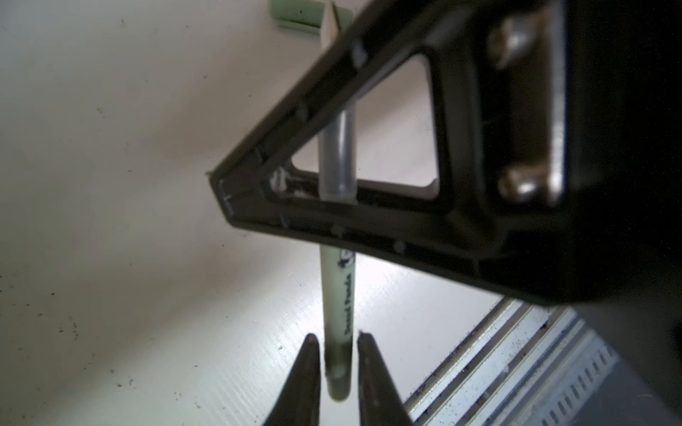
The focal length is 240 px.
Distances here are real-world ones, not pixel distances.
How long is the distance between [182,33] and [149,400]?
224 mm

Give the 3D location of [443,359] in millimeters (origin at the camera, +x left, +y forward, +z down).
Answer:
(-87, 200, 116)

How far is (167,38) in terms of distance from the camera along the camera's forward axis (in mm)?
154

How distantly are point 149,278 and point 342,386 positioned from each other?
0.140m

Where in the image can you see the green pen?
(336, 295)

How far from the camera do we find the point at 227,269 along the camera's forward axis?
0.162 m

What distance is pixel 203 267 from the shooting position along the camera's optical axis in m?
0.159

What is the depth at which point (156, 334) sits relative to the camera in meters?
0.153

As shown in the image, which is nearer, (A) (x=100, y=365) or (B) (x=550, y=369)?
(A) (x=100, y=365)

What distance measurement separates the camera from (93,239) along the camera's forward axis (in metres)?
0.146

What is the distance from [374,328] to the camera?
0.186 m

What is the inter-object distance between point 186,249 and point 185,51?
0.122m

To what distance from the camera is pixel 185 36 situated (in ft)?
0.513

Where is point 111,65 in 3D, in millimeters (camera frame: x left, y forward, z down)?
(143, 148, -85)

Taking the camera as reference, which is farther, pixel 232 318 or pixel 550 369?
pixel 550 369

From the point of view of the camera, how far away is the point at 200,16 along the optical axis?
0.158 m

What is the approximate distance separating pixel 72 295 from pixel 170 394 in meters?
0.083

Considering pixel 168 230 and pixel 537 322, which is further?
pixel 537 322
